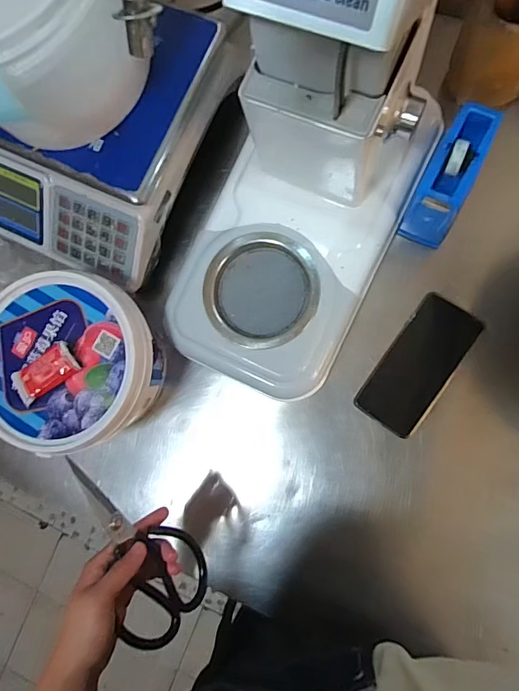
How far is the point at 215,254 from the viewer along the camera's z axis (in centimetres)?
53.9

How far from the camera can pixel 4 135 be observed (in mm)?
504

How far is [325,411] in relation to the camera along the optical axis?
21.46 inches

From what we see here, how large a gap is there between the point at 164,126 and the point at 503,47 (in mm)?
360

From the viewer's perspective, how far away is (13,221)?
57.4 centimetres

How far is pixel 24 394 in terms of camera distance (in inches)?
18.97

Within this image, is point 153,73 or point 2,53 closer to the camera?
point 2,53

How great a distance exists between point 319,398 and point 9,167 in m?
0.481

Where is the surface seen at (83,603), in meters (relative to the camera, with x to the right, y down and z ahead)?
(-0.149, 0.220, 0.373)

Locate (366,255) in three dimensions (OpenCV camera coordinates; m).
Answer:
(0.126, -0.106, 0.516)

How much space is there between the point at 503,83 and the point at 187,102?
0.355m

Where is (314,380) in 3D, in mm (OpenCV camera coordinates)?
(65, 42, 524)

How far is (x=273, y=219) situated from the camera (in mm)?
530

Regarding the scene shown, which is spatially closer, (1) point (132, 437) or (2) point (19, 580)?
(1) point (132, 437)

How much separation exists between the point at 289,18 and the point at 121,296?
30.9cm

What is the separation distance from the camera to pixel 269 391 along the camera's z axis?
20.95 inches

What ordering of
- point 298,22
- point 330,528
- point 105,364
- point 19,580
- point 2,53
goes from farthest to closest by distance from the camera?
point 19,580 > point 330,528 > point 105,364 > point 2,53 > point 298,22

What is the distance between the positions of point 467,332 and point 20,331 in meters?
0.516

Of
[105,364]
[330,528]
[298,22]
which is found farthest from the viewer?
[330,528]

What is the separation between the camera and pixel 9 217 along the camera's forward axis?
0.575m

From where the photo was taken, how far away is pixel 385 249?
1.740 feet

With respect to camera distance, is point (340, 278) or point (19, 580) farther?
point (19, 580)

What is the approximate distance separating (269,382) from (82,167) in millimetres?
328
